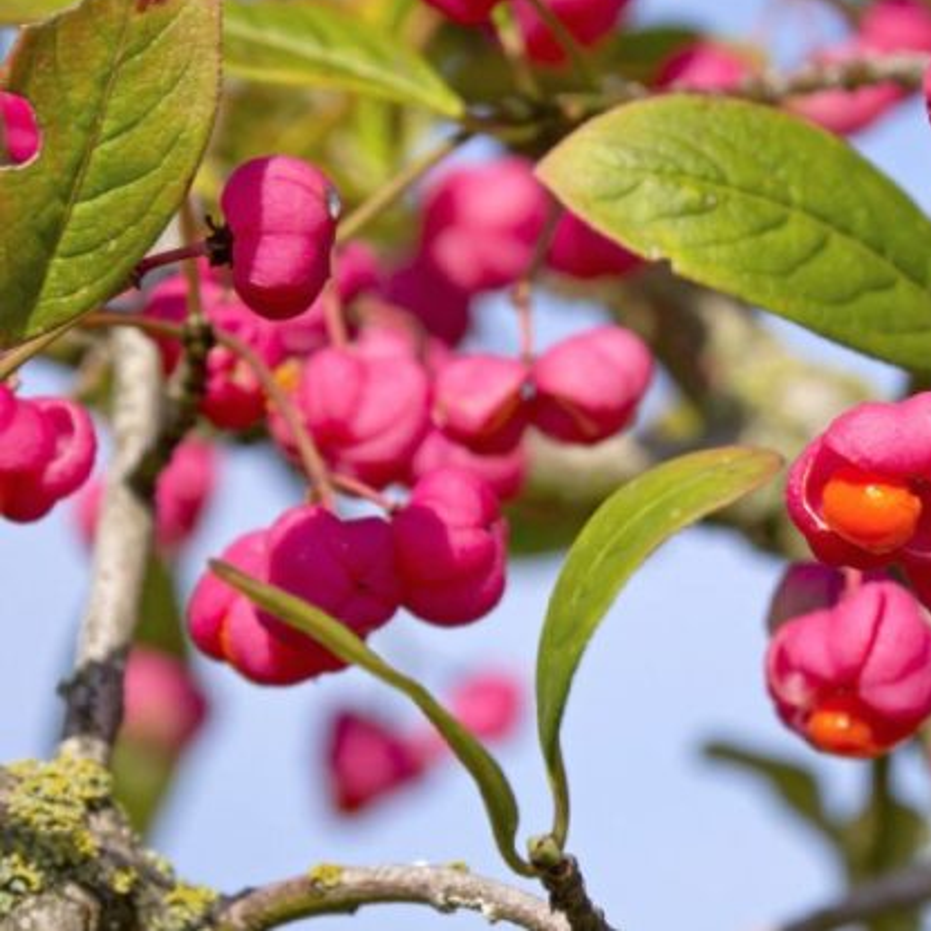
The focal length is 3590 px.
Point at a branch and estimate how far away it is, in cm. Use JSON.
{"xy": [117, 553], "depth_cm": 28.4}
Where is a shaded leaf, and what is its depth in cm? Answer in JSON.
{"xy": [770, 222], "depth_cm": 26.6}
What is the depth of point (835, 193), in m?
0.27
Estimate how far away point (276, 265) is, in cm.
24.3
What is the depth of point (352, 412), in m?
0.27
